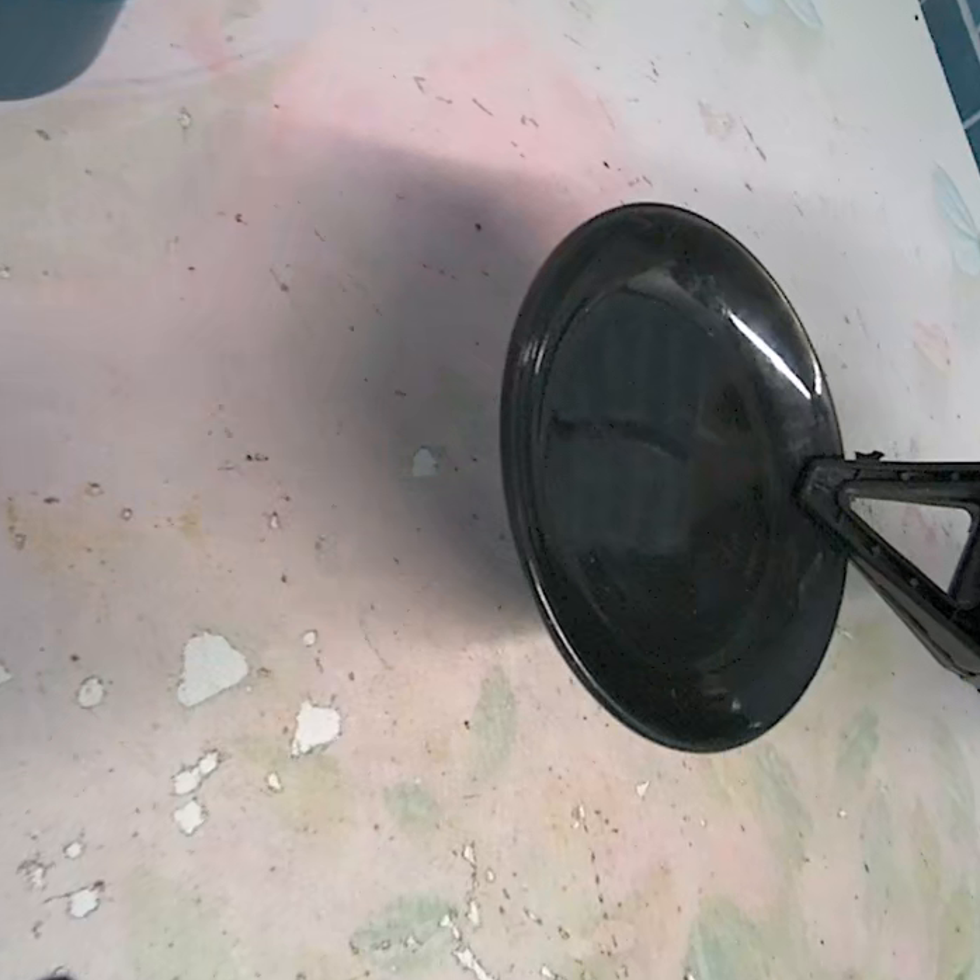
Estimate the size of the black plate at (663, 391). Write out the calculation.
Real span ≈ 15.0 cm
Edges: (661, 206), (683, 748)
Apparent span = √((683 - 661)² + (748 - 206)²) = 542 px
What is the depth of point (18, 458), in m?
0.26
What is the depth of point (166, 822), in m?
0.25
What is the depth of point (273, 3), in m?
0.36
